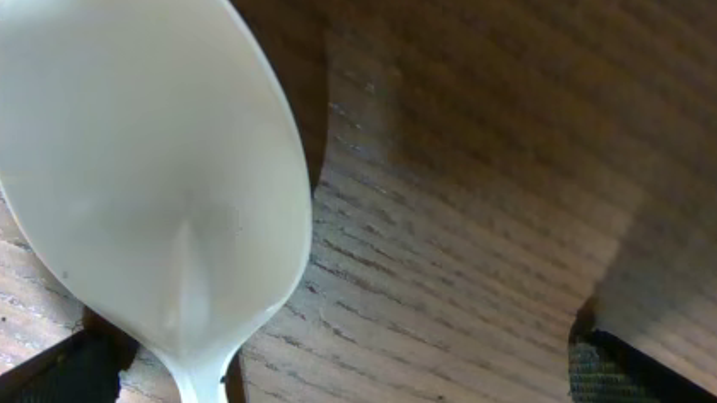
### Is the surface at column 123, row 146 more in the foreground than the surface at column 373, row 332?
yes

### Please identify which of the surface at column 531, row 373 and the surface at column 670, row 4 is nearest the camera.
the surface at column 670, row 4

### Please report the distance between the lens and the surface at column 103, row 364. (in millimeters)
94 mm

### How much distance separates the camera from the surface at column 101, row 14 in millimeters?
60 mm

